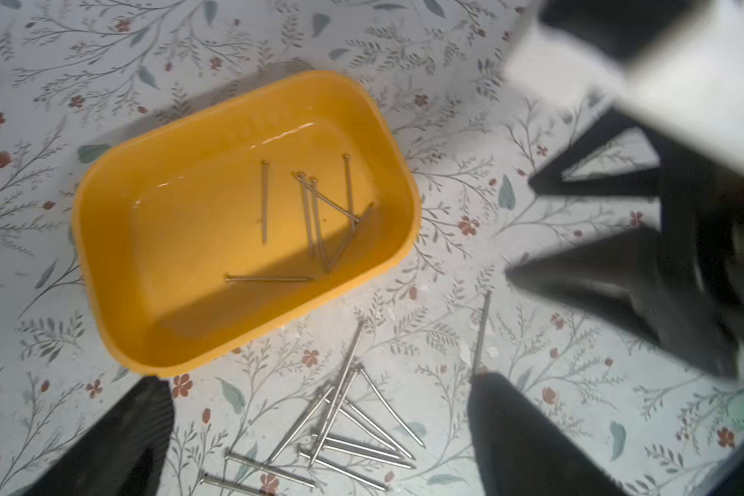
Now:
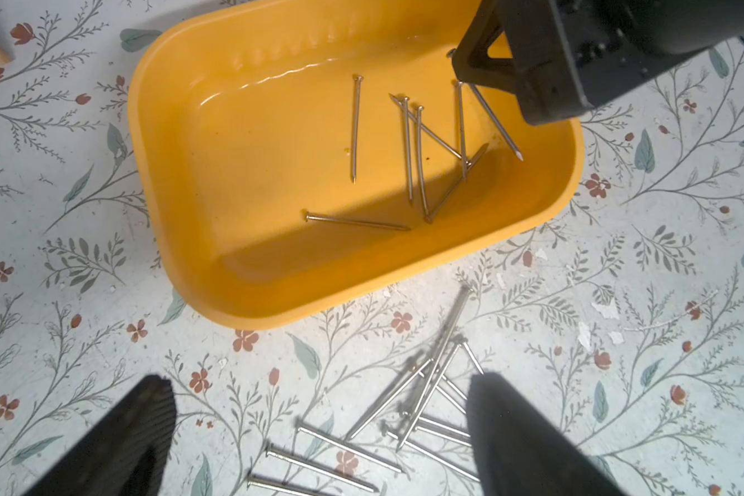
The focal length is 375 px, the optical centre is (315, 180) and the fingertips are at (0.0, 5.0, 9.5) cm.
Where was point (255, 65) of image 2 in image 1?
[180, 165]
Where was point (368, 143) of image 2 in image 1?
[275, 214]
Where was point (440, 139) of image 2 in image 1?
[334, 204]
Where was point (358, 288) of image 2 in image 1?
[263, 327]
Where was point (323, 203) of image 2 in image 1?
[240, 267]
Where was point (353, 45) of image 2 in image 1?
[260, 139]
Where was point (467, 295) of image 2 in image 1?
[363, 329]
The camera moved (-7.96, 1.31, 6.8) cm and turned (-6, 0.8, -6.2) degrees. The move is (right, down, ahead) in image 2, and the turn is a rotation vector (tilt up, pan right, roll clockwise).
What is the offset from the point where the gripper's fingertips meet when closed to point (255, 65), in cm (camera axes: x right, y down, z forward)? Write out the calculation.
Same point in image 1: (180, 165)
Lens distortion: small
Without the rotation = (180, 165) rotated by (6, -0.8, 6.2) degrees = (177, 110)
Disparity in x = 177 − 255 = -78 px
Pixels from centre = 177 − 315 = -138 px
Depth = (focal length × move right − pixels from centre × move ahead) ÷ disparity = (375 × (-7.96) − (-138) × 6.8) ÷ (-78) = (-2985 − (-938.4)) ÷ (-78) = -2046.6 ÷ (-78) = 26.2 cm
Right of the camera ≈ -4.2 cm
Down from the camera ≈ -7.5 cm
Offset = (right, down, depth) − fingertips = (-4.2, -7.5, 26.2) − (0.0, 5.0, 9.5) = (-4.2, -12.5, 16.7) cm
Between the fingers? no
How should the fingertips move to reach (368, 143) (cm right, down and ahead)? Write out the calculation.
Same point in image 1: (275, 214)
Lens distortion: small
Without the rotation = (275, 214) rotated by (6, -0.8, 6.2) degrees = (269, 170)
Disparity in x = 269 − 368 = -99 px
Pixels from centre = 269 − 315 = -46 px
Depth = (focal length × move right − pixels from centre × move ahead) ÷ disparity = (375 × (-7.96) − (-46) × 6.8) ÷ (-99) = (-2985 − (-312.8)) ÷ (-99) = -2672.2 ÷ (-99) = 27.0 cm
Right of the camera ≈ 3.8 cm
Down from the camera ≈ -2.5 cm
Offset = (right, down, depth) − fingertips = (3.8, -2.5, 27.0) − (0.0, 5.0, 9.5) = (3.8, -7.5, 17.5) cm
Between the fingers? no
